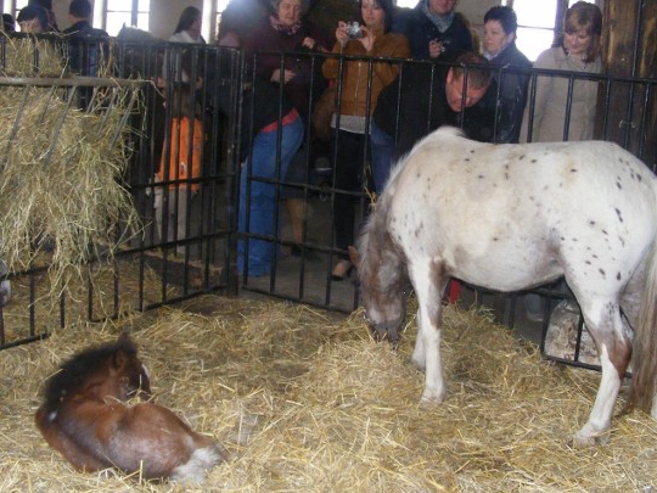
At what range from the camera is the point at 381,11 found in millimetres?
6239

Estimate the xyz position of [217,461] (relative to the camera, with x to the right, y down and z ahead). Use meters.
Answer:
(-0.46, 0.88, 3.36)

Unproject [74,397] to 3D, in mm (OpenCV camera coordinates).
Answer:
(-1055, 628, 3432)

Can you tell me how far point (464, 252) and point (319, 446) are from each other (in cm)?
118

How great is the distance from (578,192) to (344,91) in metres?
2.79

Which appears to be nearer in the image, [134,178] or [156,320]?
[156,320]

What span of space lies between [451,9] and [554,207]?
3.16 m

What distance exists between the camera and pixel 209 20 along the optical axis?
16.4m

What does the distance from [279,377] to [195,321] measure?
3.20ft

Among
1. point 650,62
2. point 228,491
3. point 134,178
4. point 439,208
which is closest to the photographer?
point 228,491

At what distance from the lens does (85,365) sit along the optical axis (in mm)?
3579

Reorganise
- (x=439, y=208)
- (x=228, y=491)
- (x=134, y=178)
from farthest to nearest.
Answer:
(x=134, y=178), (x=439, y=208), (x=228, y=491)

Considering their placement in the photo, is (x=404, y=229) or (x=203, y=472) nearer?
(x=203, y=472)

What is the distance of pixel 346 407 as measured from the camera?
4.00 meters

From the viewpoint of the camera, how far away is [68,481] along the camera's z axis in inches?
128

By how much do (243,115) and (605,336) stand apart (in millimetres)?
3279

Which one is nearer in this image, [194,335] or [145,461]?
[145,461]

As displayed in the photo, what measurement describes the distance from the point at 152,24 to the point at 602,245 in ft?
49.4

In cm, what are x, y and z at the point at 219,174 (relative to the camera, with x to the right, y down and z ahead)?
(-77, -51, 584)

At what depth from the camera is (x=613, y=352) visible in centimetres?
376

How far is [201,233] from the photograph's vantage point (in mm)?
5836

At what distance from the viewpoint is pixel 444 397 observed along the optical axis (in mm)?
4220

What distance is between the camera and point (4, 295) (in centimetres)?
516
